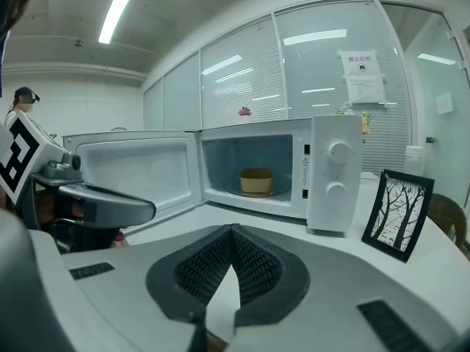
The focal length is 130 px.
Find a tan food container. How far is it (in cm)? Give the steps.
Location: (256, 183)
Opposite edges: (240, 181), (272, 181)
Apparent size = 272 - 240 = 32 px
Actual size ≈ 9.7 cm
Distance = focal length × actual size / apparent size = 130 × 9.7 / 32 = 39.4 cm
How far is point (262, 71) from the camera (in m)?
1.176
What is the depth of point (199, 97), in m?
1.693
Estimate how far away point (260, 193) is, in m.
0.393
